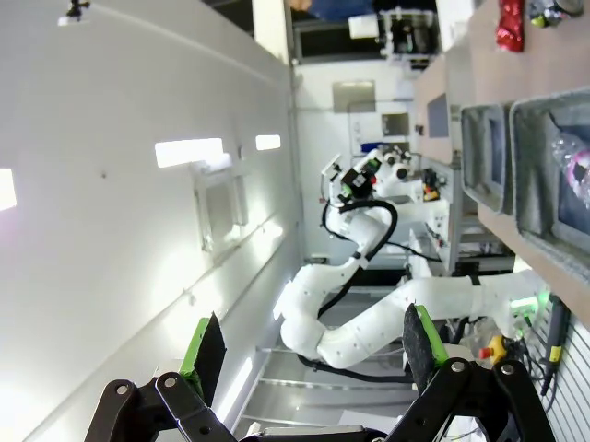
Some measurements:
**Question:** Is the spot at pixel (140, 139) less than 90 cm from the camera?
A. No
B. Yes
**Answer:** A

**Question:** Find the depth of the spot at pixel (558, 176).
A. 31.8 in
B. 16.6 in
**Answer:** B

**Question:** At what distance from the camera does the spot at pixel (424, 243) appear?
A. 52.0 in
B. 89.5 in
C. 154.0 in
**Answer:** B

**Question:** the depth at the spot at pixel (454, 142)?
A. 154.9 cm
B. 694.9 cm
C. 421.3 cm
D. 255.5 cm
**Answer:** A

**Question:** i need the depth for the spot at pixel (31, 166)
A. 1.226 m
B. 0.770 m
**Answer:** A

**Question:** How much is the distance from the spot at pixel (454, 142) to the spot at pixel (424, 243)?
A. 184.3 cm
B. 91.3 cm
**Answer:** B

